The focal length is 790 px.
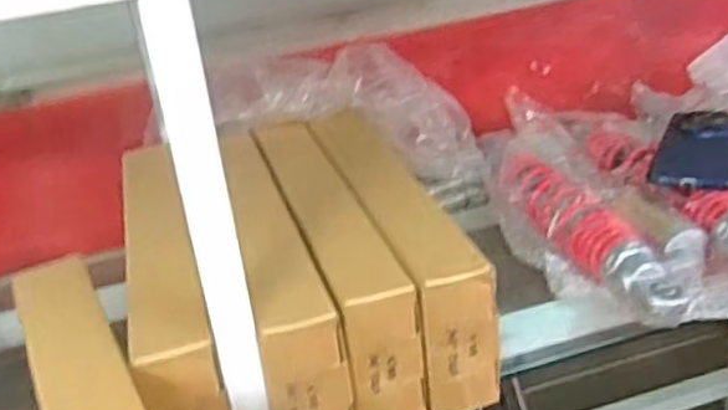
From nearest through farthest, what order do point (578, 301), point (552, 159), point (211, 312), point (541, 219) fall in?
1. point (211, 312)
2. point (578, 301)
3. point (541, 219)
4. point (552, 159)

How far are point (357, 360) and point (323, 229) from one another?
0.403ft

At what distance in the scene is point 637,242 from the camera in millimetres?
653

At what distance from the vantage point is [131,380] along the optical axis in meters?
0.469

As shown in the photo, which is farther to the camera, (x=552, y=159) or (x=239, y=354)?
(x=552, y=159)

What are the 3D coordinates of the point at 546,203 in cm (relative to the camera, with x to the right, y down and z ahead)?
(17.3, -0.2, 74.9)

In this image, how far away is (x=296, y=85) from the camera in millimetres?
777

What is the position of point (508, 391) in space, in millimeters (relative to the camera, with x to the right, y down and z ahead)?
(188, 243, 1026)

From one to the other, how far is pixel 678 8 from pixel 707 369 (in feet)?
1.736

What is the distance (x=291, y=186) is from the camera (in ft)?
2.244

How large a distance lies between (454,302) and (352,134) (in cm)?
29.8

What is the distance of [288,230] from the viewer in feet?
2.006

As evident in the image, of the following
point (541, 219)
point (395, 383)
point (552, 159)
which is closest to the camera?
point (395, 383)

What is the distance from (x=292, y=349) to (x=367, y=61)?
404mm

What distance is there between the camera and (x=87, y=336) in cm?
51.1

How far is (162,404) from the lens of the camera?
0.494 meters

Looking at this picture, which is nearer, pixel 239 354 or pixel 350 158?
pixel 239 354

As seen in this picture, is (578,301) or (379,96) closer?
(578,301)

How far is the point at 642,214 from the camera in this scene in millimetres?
710

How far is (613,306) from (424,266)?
205 millimetres

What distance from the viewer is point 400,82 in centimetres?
83.6

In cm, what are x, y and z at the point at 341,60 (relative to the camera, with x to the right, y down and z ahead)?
(-2.4, -14.8, 80.4)

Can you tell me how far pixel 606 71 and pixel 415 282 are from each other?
636 mm
